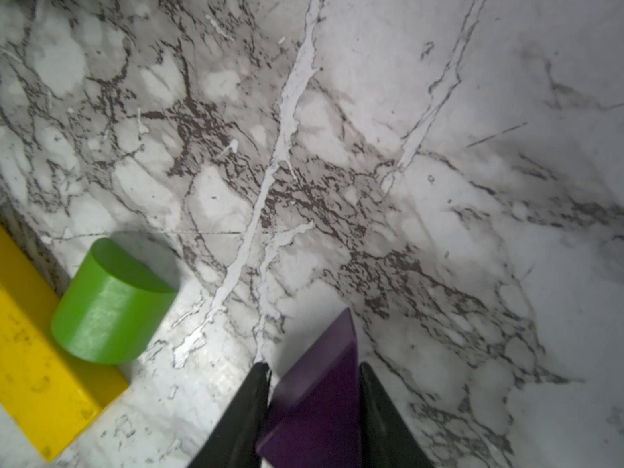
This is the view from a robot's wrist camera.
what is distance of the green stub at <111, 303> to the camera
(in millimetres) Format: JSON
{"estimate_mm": 92}
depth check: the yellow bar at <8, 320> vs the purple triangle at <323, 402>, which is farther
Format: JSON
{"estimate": "yellow bar"}
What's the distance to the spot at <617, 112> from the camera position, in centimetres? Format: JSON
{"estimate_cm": 9.1}
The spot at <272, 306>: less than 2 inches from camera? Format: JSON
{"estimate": false}
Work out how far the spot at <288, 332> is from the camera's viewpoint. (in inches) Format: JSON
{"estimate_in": 4.1}
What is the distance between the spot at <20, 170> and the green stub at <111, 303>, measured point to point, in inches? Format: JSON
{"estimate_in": 2.8}
